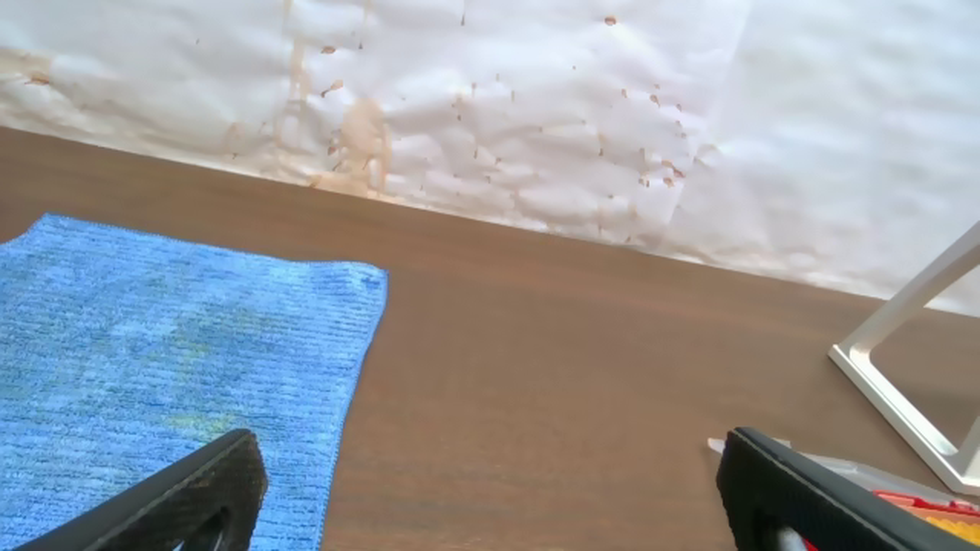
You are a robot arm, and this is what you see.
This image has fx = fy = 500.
how far from the blue cloth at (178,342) are the gripper tips right now
12.3 in
